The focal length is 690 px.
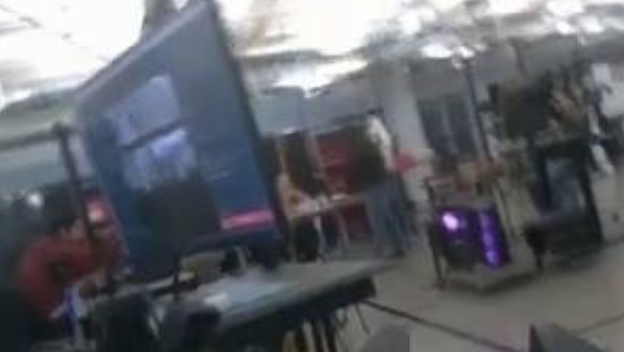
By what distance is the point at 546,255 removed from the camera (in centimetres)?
522.5

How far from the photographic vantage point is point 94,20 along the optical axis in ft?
17.790

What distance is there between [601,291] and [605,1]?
8.371ft

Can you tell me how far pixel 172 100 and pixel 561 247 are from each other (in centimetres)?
453.8

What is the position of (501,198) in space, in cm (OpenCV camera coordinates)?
(155.9, 18.1, 549.0)

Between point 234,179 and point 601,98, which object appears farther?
point 601,98

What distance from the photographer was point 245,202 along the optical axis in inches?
48.47

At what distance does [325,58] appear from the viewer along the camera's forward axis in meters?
5.781

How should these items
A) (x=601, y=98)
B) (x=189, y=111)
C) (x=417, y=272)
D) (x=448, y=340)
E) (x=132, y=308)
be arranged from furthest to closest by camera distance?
1. (x=417, y=272)
2. (x=601, y=98)
3. (x=448, y=340)
4. (x=189, y=111)
5. (x=132, y=308)

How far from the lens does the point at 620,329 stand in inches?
135.74

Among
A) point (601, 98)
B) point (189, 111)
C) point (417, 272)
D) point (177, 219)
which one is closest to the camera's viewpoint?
point (189, 111)

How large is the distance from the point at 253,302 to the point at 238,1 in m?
4.707

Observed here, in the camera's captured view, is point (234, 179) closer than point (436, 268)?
Yes

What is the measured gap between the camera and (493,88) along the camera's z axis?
5.519 metres

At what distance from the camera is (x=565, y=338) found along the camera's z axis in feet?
0.305

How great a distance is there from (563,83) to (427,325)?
2.385 metres

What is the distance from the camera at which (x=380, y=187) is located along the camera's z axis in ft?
18.993

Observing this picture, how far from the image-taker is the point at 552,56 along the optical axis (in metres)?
5.582

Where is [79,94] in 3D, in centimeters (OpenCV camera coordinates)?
(-51.2, -17.9, 164.5)

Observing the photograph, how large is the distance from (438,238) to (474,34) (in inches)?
67.39

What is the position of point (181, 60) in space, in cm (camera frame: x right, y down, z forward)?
(-22.5, -20.3, 128.4)

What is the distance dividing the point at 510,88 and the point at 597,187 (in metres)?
1.184

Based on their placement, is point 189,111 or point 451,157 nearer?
point 189,111
